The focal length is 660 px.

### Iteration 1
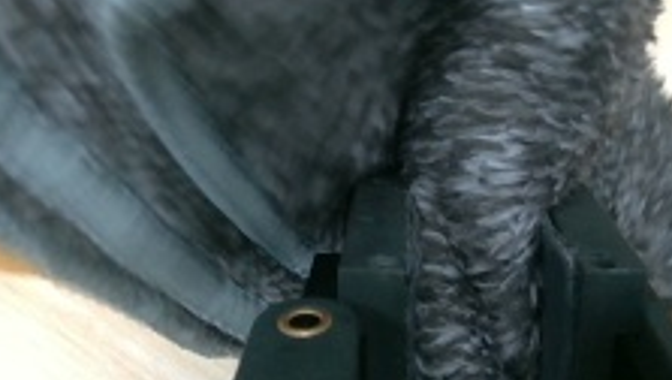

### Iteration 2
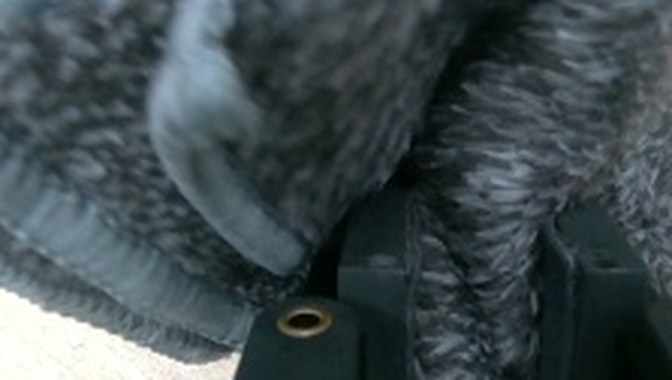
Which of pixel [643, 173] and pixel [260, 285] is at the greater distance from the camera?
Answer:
pixel [643, 173]
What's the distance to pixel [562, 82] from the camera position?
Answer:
0.080 metres
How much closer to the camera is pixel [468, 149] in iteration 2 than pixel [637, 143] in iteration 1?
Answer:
0.041 metres
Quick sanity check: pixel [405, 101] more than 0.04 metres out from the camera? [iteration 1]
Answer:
yes
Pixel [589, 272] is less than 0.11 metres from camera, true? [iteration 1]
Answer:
yes
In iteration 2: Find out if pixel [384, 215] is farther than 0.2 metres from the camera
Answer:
no
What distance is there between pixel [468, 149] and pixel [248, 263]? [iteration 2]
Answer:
0.032 metres
